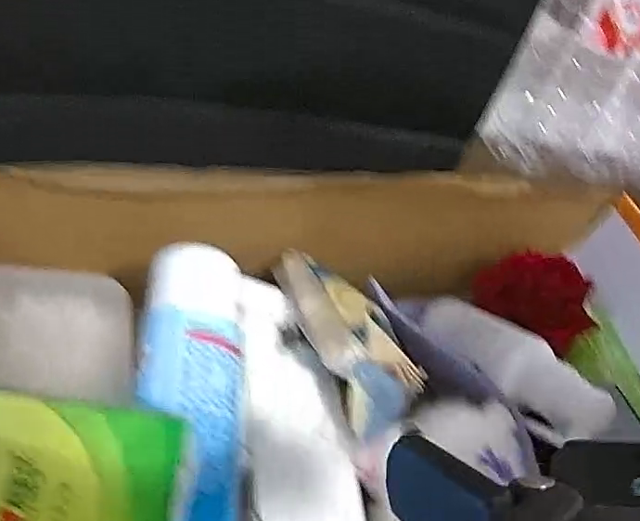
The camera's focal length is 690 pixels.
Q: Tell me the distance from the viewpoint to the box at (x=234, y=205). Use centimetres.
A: 24.5 cm
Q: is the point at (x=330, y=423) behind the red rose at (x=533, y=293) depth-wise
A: no
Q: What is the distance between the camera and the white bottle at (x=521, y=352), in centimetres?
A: 24.5 cm
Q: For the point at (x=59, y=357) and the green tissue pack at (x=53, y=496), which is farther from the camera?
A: the point at (x=59, y=357)
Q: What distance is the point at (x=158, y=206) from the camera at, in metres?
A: 0.234 m
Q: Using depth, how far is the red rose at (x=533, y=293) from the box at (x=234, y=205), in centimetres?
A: 13.4 cm
